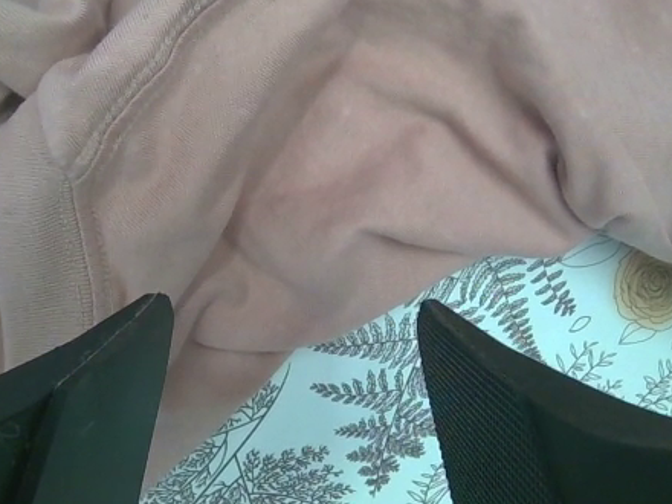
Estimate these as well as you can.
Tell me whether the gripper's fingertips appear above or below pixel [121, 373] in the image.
above
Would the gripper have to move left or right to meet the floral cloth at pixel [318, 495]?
right
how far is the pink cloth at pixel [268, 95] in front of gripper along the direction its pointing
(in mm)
around 38 millimeters
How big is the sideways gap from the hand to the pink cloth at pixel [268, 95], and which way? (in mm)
5 millimeters left
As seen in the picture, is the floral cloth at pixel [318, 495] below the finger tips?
yes
